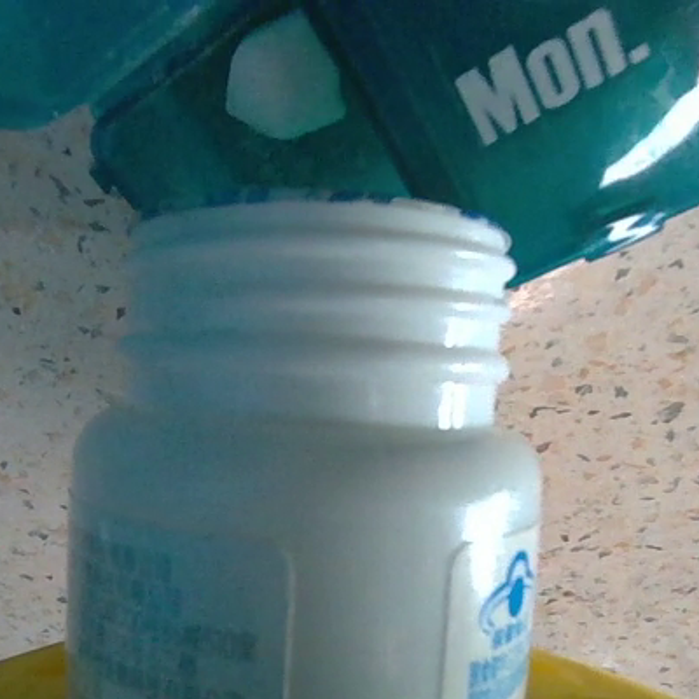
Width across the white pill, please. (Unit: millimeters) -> 11 millimetres.
